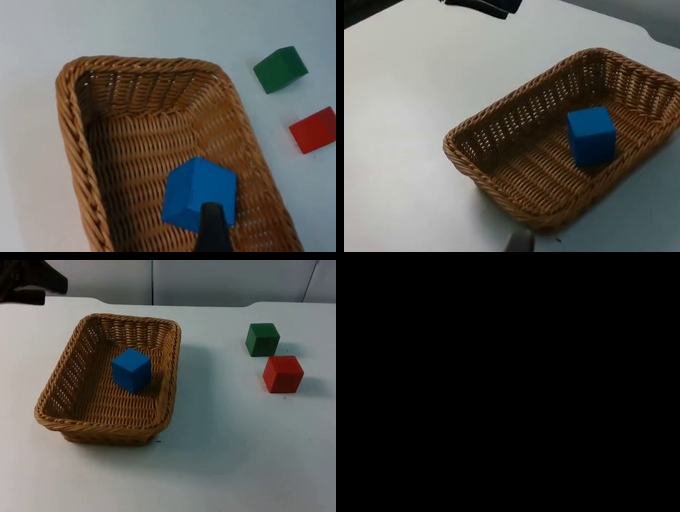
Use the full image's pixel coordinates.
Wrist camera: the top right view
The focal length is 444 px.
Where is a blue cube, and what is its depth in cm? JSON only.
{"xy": [591, 135], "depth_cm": 52.8}
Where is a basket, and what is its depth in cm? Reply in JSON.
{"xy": [504, 206], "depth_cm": 45.8}
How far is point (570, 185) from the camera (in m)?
0.542
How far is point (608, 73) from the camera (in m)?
0.652
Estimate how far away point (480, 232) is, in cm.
51.6
